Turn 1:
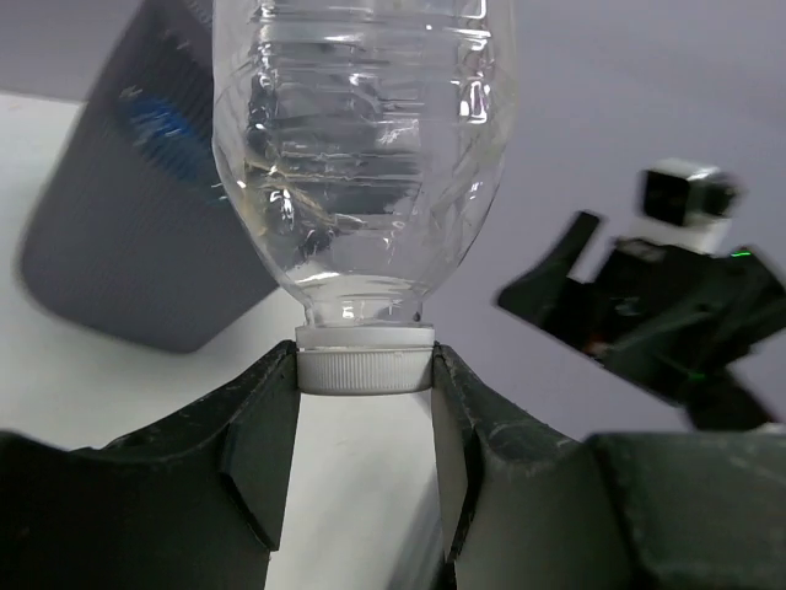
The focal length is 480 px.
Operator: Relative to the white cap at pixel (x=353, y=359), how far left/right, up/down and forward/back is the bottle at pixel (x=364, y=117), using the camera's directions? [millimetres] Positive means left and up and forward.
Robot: -3, +53, -14
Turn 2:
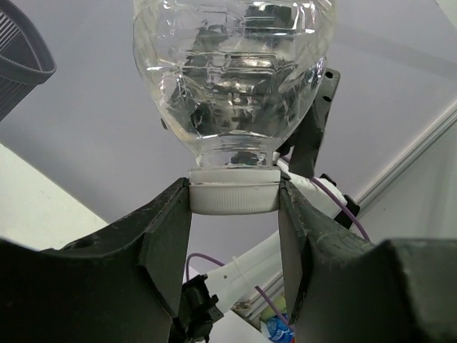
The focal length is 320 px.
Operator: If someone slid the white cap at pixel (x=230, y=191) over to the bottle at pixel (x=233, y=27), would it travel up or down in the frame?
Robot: up
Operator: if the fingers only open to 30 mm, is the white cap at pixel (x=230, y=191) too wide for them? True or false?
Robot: false
